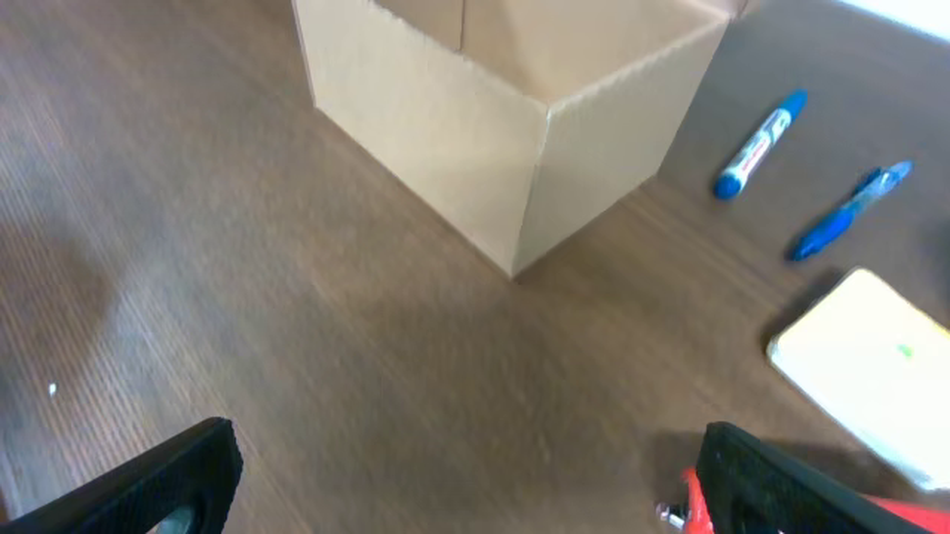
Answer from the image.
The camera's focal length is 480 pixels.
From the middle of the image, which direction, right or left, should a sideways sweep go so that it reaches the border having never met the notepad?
Left.

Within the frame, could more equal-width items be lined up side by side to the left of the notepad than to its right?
Yes.

